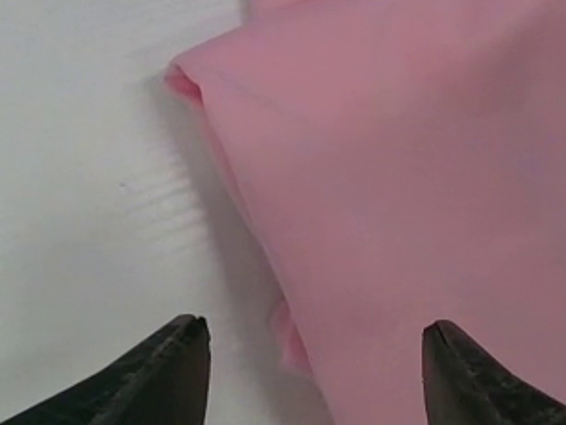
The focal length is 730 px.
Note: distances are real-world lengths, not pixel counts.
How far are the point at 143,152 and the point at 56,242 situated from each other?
41 mm

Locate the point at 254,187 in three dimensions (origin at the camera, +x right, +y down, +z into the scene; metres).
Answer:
(-0.009, -0.008, 0.243)

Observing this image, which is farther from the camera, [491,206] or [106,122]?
[491,206]

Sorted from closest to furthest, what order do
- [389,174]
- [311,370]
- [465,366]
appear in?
[465,366] → [311,370] → [389,174]

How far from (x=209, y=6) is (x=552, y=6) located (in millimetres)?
127

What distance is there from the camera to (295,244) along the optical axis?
24.8 cm

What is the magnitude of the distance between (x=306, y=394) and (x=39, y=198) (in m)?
0.113

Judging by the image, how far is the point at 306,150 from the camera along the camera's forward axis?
0.835 feet

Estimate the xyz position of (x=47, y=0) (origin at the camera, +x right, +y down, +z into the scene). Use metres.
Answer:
(-0.076, -0.069, 0.246)

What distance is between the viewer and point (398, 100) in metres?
0.264

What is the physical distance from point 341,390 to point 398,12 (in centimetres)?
13.7

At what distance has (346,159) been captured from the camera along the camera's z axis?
0.854 feet

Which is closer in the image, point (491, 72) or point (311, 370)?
point (311, 370)

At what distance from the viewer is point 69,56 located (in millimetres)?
247

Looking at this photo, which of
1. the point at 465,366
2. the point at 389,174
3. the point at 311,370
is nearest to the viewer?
the point at 465,366

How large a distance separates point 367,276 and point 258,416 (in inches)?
2.48

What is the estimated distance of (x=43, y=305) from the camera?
9.38 inches

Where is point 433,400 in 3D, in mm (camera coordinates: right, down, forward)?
(28, 35, 130)

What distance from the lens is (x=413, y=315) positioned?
0.264 m

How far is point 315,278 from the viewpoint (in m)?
0.246

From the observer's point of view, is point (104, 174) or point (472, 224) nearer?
point (104, 174)

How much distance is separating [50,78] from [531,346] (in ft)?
0.652

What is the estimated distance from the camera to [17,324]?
235 mm
